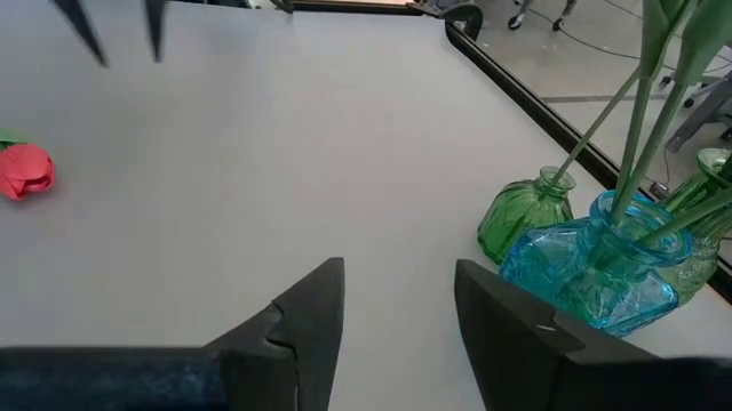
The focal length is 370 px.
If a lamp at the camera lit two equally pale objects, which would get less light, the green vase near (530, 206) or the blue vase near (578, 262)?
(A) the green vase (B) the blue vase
(A) the green vase
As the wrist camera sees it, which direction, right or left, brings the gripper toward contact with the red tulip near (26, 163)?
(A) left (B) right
(A) left
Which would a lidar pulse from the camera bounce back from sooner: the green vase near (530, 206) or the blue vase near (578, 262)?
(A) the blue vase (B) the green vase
(A) the blue vase
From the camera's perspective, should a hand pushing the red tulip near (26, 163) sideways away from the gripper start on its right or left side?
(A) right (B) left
(A) right
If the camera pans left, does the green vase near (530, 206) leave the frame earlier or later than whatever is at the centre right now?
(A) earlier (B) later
(A) earlier
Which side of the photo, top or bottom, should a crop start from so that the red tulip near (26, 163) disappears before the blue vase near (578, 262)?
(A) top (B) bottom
(A) top
